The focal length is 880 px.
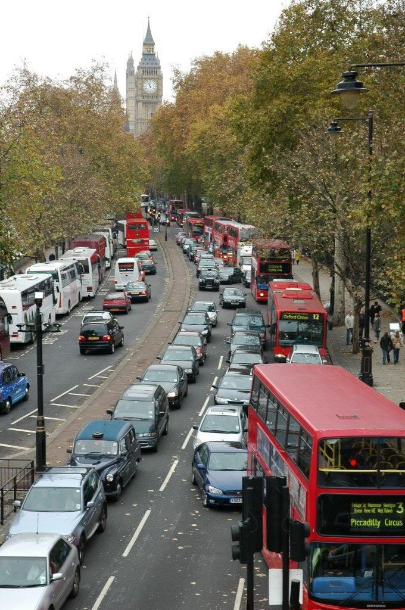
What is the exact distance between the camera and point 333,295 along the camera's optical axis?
1870 inches

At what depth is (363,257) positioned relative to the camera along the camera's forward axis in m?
37.7

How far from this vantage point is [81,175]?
219 ft

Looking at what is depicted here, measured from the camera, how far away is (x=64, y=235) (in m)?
62.3

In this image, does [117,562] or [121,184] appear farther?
[121,184]

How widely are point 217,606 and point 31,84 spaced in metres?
61.7

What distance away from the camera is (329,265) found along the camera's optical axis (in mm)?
44156

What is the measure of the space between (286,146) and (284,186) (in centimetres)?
492

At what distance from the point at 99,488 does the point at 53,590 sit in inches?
189

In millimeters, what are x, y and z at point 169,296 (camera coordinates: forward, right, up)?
(58719, -2204, 576)

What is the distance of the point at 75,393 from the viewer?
31891mm

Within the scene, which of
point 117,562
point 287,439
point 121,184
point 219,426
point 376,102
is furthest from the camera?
point 121,184

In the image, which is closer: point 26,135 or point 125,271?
point 26,135

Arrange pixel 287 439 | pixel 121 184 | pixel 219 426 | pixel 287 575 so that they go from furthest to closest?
1. pixel 121 184
2. pixel 219 426
3. pixel 287 439
4. pixel 287 575

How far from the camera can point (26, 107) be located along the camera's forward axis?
59125 mm

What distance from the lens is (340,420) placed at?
1220 cm

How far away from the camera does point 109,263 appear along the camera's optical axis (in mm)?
77438

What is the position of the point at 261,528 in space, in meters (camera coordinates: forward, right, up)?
(10.05, 0.68, -2.55)

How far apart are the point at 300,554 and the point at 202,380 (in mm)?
25212

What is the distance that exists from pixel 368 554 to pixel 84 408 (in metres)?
18.6

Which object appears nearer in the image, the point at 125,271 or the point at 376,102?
the point at 376,102

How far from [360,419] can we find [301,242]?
28748mm

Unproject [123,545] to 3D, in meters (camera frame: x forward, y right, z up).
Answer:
(17.33, -1.55, -4.73)
